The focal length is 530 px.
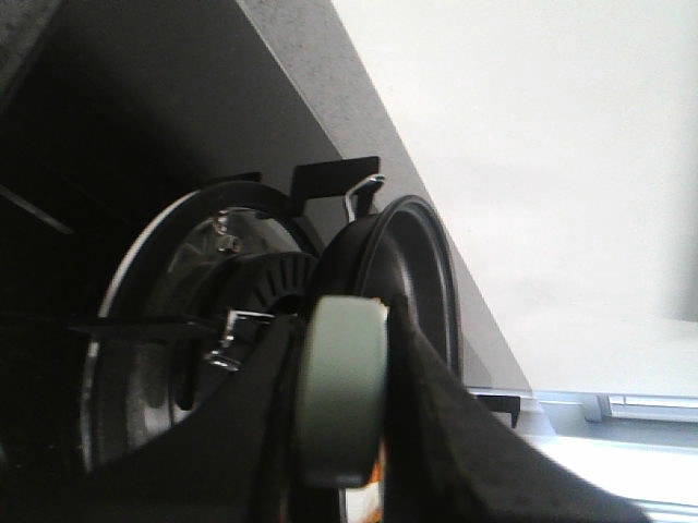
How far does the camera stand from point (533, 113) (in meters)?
0.45

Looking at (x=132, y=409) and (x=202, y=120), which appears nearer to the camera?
(x=132, y=409)

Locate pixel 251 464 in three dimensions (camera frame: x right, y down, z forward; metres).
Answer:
(-0.012, 0.027, 0.063)

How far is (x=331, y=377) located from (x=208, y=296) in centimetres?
12.9

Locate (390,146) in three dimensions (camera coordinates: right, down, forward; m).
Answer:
(0.038, -0.084, 0.496)

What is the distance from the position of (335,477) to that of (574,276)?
66.7 cm

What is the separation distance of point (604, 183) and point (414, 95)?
21.0 centimetres

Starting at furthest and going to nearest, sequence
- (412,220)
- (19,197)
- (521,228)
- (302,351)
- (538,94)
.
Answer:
(521,228) > (538,94) > (412,220) > (19,197) > (302,351)

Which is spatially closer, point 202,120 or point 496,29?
point 202,120

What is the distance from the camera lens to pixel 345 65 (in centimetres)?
42.1

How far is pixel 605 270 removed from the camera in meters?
0.67

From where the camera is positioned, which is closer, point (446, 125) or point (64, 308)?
point (64, 308)

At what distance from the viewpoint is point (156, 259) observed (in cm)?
20.2

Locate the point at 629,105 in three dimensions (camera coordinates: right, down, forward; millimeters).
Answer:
(221, -105, 427)

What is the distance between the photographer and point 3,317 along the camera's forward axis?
0.17 metres

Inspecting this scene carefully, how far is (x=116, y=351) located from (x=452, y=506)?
15.2 centimetres

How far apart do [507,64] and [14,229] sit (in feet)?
1.17

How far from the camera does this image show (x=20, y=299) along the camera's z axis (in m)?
0.17

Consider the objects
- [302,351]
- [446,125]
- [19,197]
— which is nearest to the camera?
[302,351]

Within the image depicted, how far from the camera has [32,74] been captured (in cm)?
18.0

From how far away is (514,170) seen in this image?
52.7cm

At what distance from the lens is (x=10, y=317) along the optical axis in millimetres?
166

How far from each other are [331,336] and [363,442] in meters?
0.02
